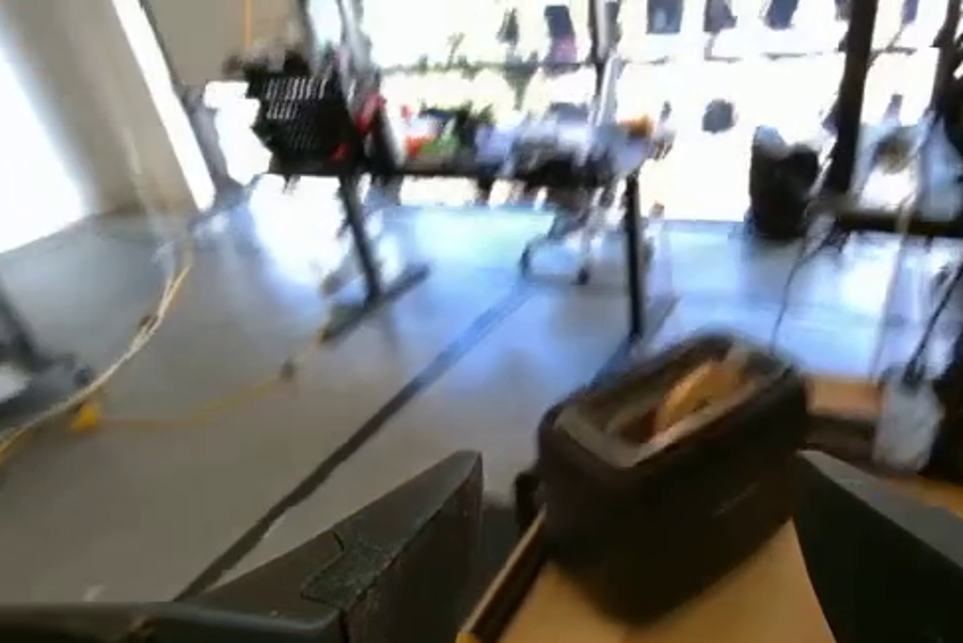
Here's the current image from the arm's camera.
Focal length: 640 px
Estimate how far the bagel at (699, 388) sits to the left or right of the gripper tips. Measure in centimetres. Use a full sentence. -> The arm's lateral step to align the jaws with the bagel at (699, 388) is 9.2 centimetres right.
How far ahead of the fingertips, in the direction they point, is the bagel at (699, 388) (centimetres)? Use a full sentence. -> The bagel at (699, 388) lies ahead of the gripper tips, along the gripper axis, by 40.1 centimetres.
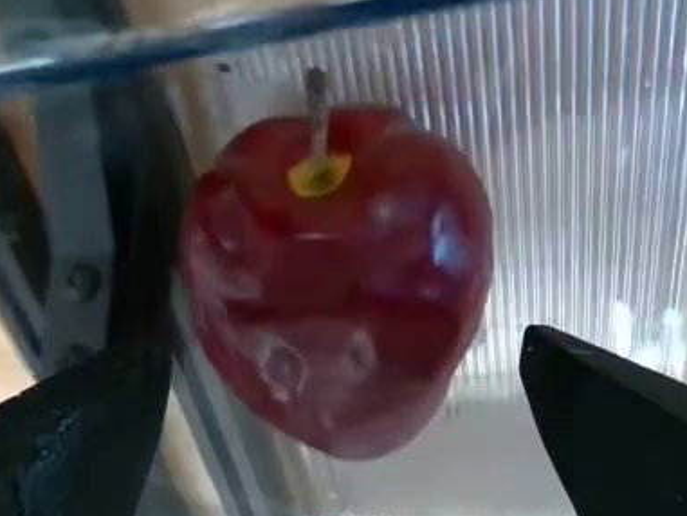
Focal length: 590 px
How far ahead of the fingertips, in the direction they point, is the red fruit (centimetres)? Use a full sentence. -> The red fruit lies ahead of the gripper tips, along the gripper axis, by 0.8 centimetres.
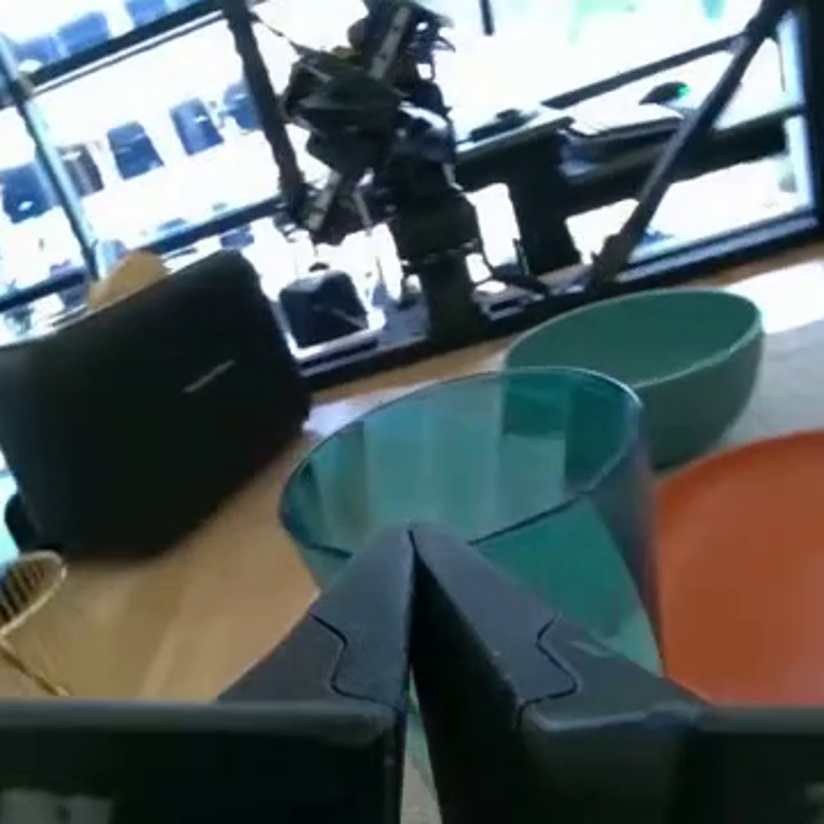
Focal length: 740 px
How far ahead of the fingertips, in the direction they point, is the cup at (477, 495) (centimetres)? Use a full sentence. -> The cup at (477, 495) lies ahead of the gripper tips, along the gripper axis, by 8.0 centimetres.
